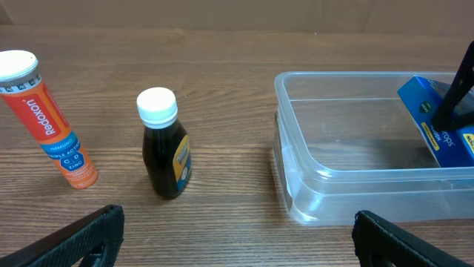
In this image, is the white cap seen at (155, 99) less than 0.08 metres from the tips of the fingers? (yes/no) no
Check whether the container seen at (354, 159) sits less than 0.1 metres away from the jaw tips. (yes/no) no
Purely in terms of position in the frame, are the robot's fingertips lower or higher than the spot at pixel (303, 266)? higher
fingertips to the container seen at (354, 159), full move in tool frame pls right 0.145 metres, then down 0.087 metres, then forward 0.183 metres
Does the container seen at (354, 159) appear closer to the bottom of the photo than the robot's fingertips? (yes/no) no
